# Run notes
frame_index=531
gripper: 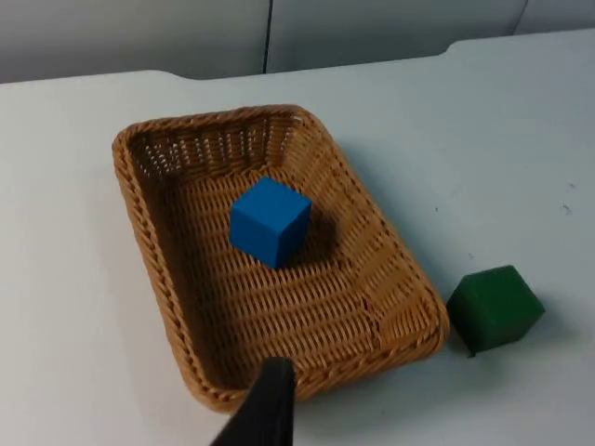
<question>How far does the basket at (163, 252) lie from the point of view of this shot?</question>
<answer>I'd estimate 17.5 in.</answer>
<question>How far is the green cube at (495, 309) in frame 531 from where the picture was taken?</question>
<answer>It's roughly 18.0 in from the lens.</answer>
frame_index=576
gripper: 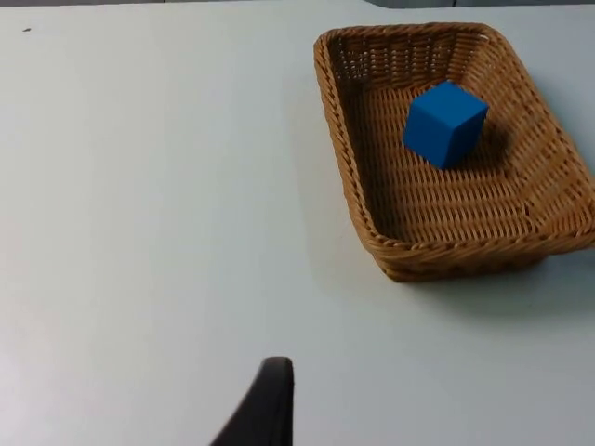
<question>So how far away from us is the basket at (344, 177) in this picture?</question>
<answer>Depth: 18.4 in.</answer>
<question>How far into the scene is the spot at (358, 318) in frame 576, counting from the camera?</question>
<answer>I'd say 18.0 in.</answer>
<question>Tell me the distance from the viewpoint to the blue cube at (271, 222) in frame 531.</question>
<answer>About 18.6 in.</answer>
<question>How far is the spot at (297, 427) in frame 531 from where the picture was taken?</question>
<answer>Its depth is about 16.8 in.</answer>
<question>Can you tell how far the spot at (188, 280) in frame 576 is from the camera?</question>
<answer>Roughly 18.7 in.</answer>
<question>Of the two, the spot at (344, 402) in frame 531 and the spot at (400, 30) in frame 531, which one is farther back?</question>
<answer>The spot at (400, 30) in frame 531, it's more distant.</answer>
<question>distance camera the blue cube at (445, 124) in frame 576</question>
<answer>I'd estimate 20.1 in.</answer>
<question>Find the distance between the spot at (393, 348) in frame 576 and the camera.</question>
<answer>Maybe 17.3 in.</answer>
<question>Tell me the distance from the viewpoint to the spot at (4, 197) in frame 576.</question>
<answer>The camera is 20.8 in from the spot at (4, 197) in frame 576.</answer>
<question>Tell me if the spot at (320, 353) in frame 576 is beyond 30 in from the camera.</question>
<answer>No</answer>
